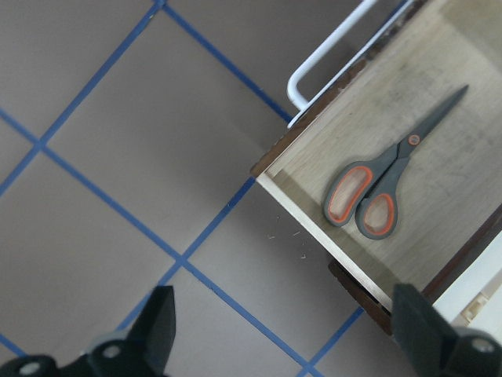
<question>What 3D move, in the hand's own frame, puts the fingertips on the blade located at (426, 126) in millimetres? Format: JSON Positive means right and up and forward.</question>
<answer>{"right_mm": 161, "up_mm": 99, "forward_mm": 213}</answer>
<question>Work out how far left or right the handle located at (359, 176) is from the claw. Answer in millimetres. Format: JSON Count right as positive.</question>
<answer>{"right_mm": 93}</answer>
<question>Vertically, in the tool's frame, how far is it from the tool tip's line to the handle located at (359, 176) in millimetres? Format: JSON Count up as positive.</question>
<answer>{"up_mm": 49}</answer>
<question>Give me the depth of the handle located at (359, 176). Answer in millimetres. Format: JSON</question>
<answer>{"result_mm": 361}</answer>
